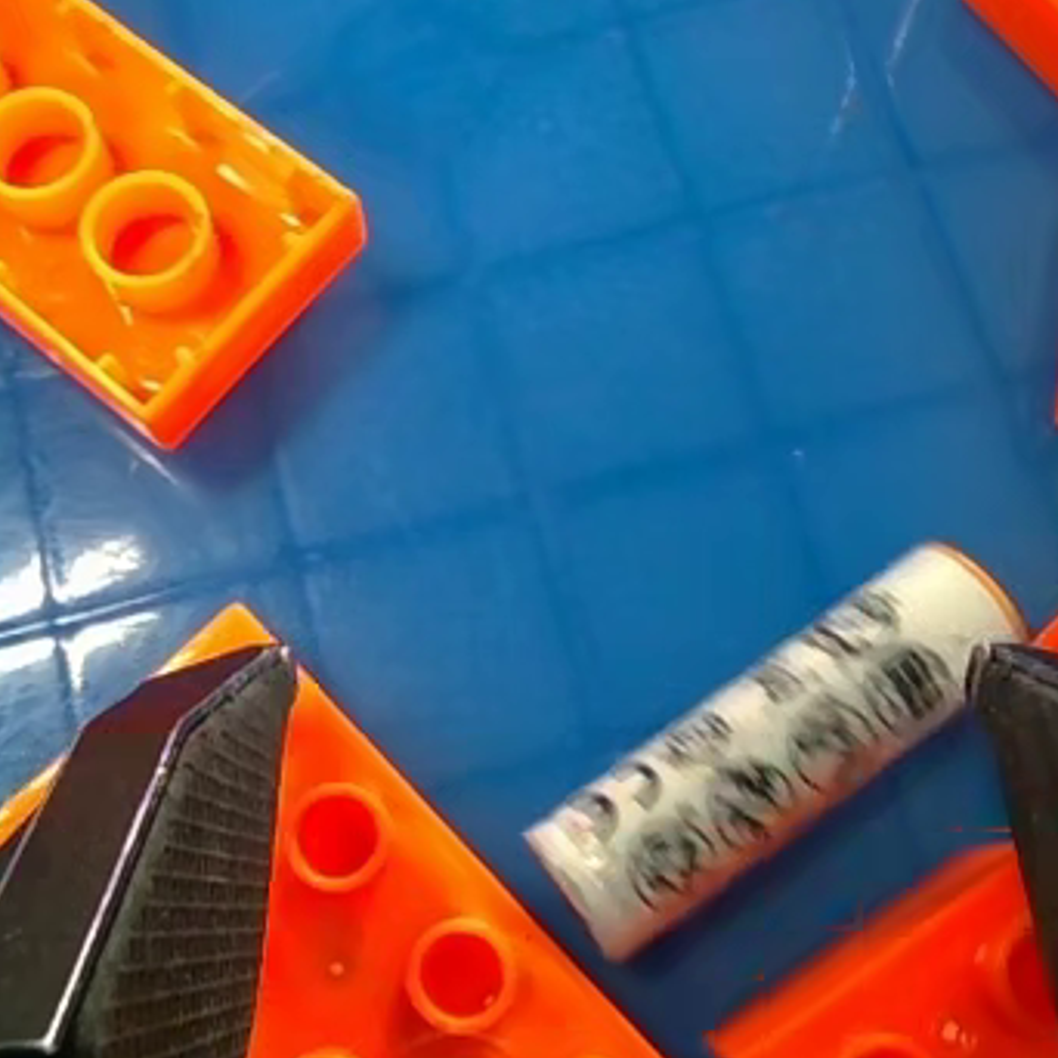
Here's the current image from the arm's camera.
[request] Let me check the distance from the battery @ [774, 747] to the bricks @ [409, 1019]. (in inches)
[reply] 1.6
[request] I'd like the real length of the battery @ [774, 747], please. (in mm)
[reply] 51
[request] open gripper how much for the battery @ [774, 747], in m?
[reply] 0.014
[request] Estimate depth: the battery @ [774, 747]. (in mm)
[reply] 112
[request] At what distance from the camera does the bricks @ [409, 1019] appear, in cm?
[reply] 10.6
